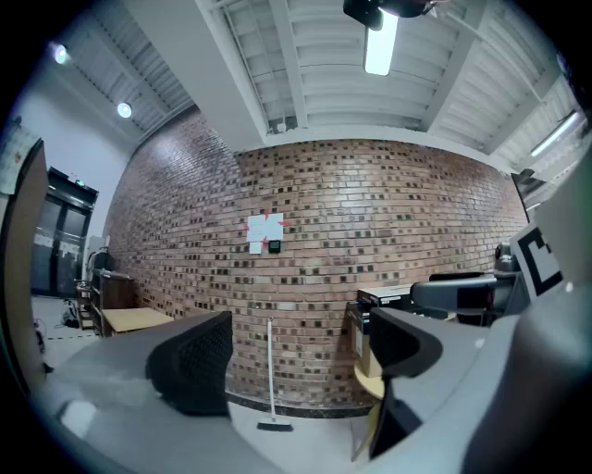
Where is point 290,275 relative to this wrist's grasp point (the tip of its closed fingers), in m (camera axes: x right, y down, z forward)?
(-0.084, 0.180, 0.841)

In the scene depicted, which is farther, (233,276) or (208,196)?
(208,196)

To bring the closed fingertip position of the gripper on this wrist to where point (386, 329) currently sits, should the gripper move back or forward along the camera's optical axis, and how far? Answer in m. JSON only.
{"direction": "back", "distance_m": 0.050}

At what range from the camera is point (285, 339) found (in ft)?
2.816

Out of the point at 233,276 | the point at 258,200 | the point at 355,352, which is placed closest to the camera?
the point at 355,352

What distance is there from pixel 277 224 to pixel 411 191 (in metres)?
1.138

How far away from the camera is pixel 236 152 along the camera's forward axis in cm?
131.0

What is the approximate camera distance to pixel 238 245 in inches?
41.56

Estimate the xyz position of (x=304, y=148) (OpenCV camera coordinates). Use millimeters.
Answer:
(27, -882, 1180)

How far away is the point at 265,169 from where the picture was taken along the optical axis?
3.885ft

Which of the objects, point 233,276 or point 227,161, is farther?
point 227,161

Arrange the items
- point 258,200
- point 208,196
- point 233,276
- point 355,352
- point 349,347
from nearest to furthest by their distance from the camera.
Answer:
1. point 355,352
2. point 349,347
3. point 233,276
4. point 258,200
5. point 208,196

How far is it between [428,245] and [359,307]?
2.452 ft

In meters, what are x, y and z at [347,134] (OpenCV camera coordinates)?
(0.451, -1.067, 1.158)

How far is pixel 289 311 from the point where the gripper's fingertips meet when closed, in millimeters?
902

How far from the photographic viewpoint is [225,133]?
1.060 m

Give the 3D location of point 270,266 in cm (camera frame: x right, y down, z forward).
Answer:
(-22.6, 17.6, 98.5)

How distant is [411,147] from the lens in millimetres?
1045

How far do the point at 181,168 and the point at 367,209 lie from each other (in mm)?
2316

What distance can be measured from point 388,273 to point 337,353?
0.651 metres

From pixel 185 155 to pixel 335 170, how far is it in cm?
215.5

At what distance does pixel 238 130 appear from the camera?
1047 mm

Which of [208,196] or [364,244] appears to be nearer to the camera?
[364,244]

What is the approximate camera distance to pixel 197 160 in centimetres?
141.1

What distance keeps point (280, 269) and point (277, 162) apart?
3.147ft

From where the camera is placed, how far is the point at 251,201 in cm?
112.8

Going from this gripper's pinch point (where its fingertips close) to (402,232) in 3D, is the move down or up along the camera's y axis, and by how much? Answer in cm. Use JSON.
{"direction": "up", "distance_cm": 12.0}
